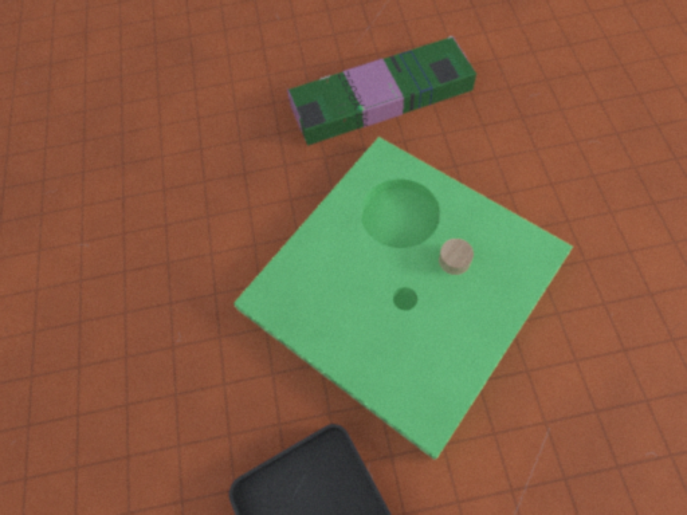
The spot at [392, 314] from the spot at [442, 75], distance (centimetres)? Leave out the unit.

16

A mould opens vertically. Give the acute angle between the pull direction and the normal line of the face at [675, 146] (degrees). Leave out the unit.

0

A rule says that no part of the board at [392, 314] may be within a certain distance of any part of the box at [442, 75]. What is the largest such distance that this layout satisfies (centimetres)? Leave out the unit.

2

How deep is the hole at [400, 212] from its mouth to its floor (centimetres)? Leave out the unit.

1

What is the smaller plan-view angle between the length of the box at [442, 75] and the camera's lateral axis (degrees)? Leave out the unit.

20

